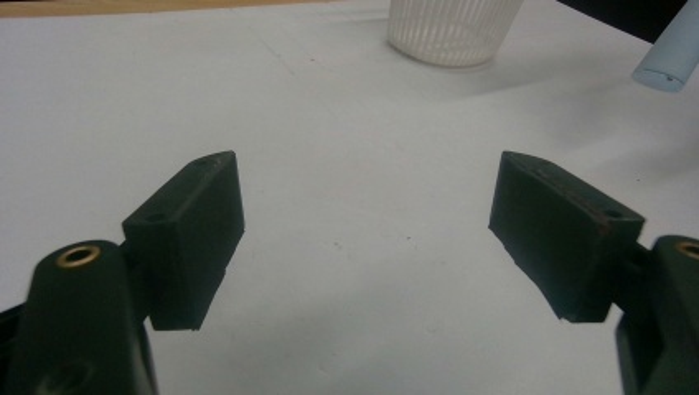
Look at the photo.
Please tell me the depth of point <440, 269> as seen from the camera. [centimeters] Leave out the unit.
18.6
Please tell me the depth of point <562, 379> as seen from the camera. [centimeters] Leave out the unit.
15.5
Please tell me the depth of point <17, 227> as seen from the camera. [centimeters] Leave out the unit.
16.5
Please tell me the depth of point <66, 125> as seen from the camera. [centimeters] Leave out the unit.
21.9
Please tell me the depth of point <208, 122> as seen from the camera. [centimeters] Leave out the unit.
24.2
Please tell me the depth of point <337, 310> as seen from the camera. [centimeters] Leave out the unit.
16.2
